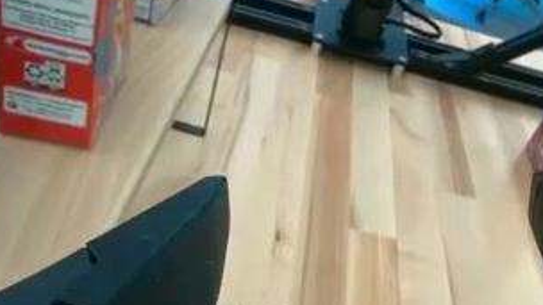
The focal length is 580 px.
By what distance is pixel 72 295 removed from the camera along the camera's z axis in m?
0.066

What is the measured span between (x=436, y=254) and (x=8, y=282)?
0.367 metres

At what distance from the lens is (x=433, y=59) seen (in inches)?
28.89

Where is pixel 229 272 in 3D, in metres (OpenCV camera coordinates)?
(-0.030, 0.088, 0.443)

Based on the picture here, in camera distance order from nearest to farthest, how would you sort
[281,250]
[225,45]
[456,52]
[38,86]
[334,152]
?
[38,86]
[281,250]
[334,152]
[225,45]
[456,52]

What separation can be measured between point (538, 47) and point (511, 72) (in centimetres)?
7.6

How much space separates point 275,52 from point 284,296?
0.352 metres

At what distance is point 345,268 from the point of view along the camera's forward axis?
469mm

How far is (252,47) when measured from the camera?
2.309 ft

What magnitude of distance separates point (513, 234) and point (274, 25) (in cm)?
38.1

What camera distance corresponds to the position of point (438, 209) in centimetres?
54.9

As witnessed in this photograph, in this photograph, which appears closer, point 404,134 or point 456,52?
point 404,134

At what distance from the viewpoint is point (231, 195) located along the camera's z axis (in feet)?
1.659

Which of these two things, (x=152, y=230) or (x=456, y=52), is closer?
(x=152, y=230)

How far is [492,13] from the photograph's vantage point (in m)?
3.106

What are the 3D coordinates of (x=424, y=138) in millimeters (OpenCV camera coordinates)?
(171, -16, 635)

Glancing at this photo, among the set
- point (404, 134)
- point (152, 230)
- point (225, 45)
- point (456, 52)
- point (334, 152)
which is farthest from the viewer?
point (456, 52)

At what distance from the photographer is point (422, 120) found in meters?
0.664

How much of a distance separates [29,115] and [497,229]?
1.423ft

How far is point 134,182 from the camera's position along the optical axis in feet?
0.934

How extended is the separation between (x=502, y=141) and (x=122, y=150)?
19.96 inches

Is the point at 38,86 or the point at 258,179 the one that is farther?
the point at 258,179

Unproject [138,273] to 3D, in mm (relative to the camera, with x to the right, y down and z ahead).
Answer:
(-15, 14, 71)
